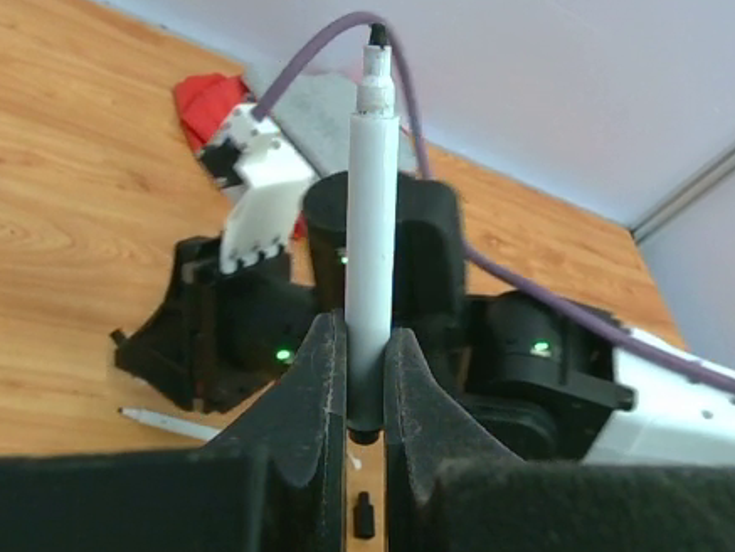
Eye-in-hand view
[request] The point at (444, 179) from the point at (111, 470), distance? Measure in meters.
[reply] 0.867m
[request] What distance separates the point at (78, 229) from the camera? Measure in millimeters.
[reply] 514mm
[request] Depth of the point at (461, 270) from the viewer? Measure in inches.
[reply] 11.5in
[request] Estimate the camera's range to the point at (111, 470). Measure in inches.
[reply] 1.4in
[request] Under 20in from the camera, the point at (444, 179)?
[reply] No
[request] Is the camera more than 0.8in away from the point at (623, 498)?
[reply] Yes
